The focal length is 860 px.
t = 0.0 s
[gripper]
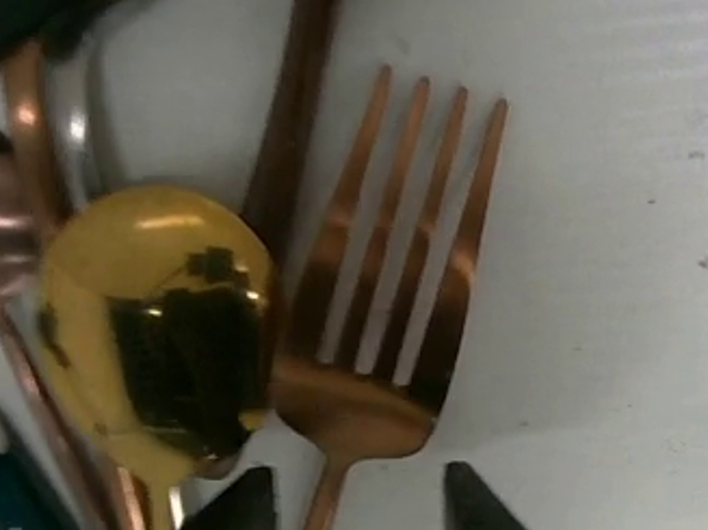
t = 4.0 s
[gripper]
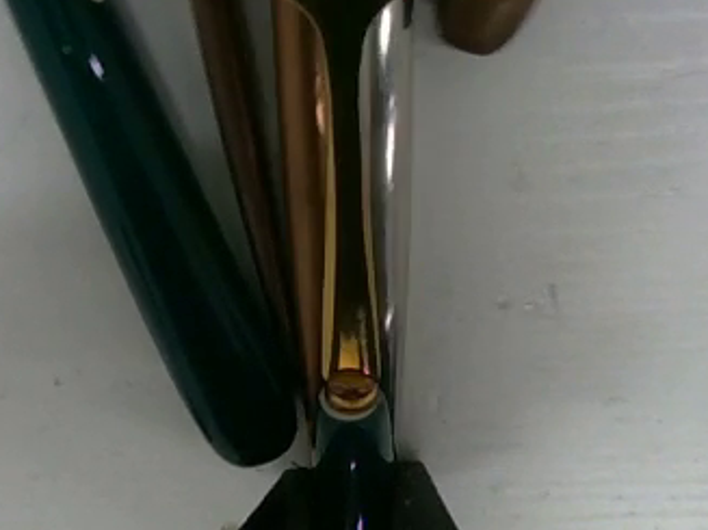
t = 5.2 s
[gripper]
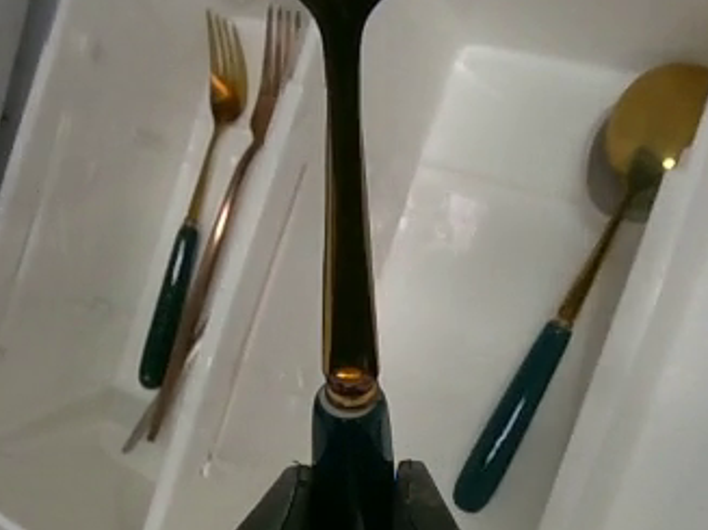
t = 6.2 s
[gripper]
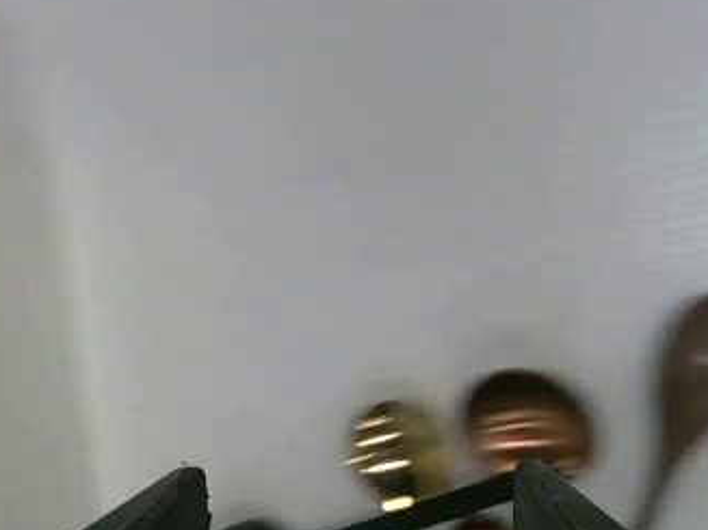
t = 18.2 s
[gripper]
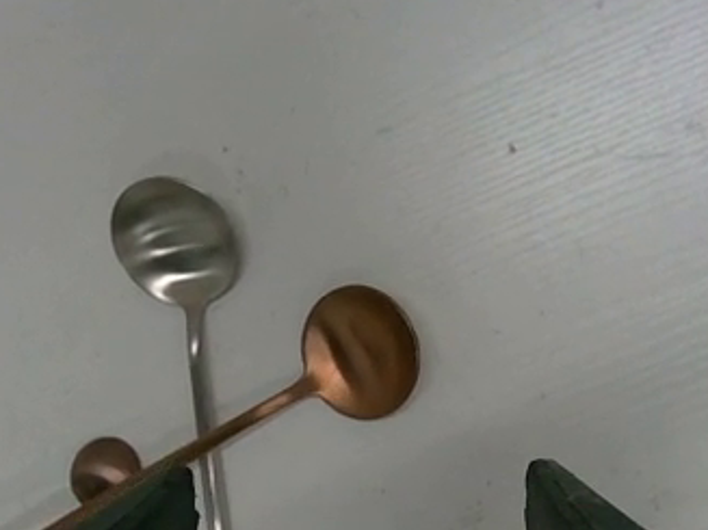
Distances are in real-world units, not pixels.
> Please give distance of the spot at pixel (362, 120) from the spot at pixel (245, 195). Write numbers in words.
Fifty-three millimetres
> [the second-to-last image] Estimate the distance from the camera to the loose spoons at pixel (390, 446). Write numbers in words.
Three hundred twenty-two millimetres
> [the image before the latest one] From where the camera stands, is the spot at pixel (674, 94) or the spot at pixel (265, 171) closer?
The spot at pixel (674, 94)
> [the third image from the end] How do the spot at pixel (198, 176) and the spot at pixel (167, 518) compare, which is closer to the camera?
The spot at pixel (167, 518)
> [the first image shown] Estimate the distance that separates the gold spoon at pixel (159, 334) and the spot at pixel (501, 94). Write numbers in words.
Sixty millimetres
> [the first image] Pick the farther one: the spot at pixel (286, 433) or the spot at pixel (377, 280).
The spot at pixel (286, 433)
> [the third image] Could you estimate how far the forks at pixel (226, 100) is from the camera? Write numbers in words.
Four hundred thirty-five millimetres
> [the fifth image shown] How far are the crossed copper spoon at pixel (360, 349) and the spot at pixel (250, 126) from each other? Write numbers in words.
Ninety-five millimetres
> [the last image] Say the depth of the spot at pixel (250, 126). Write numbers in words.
Three hundred thirty-one millimetres
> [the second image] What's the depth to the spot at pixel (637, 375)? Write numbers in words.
One hundred twenty-nine millimetres
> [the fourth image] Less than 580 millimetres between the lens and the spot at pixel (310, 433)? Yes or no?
Yes
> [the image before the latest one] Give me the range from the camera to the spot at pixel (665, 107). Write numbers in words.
Three hundred six millimetres
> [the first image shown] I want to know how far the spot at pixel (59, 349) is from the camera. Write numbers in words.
One hundred thirty-one millimetres
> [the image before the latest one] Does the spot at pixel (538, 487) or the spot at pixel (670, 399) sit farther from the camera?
The spot at pixel (670, 399)
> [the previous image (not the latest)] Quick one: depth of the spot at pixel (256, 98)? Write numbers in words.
Three hundred seventy-six millimetres
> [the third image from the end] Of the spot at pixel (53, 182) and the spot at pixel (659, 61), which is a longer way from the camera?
The spot at pixel (53, 182)
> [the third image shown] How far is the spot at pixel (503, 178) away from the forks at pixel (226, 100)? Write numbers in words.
One hundred fifty-three millimetres
